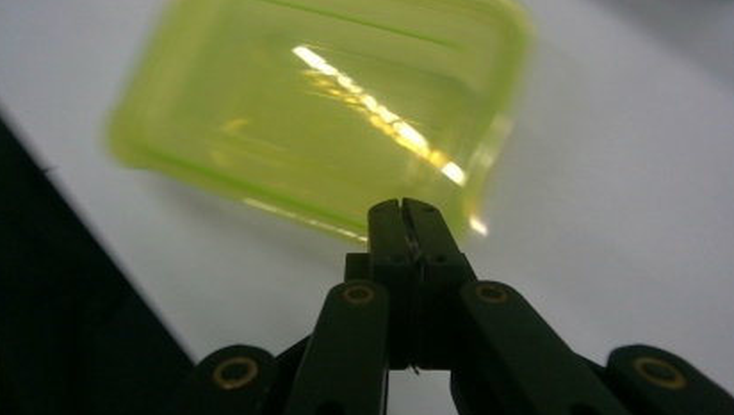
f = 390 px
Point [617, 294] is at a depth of 7 in.
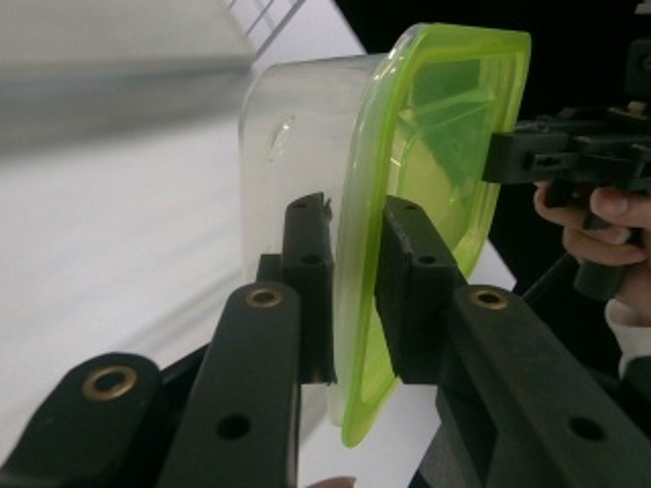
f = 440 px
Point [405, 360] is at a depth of 3 in.
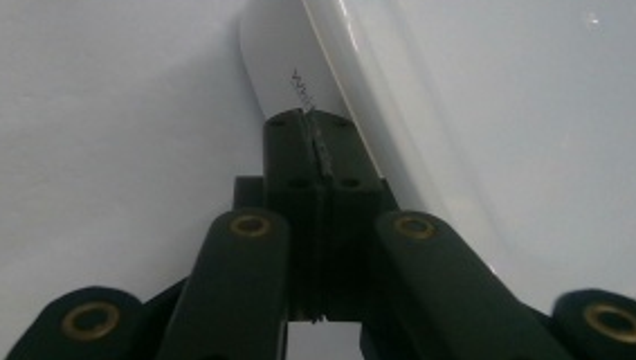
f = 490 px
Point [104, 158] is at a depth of 5 in.
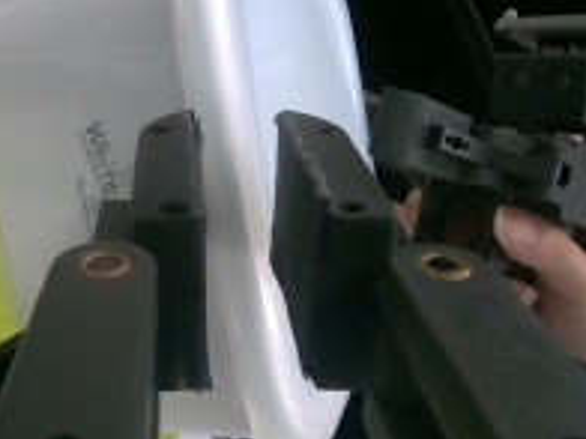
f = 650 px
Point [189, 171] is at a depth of 4 in.
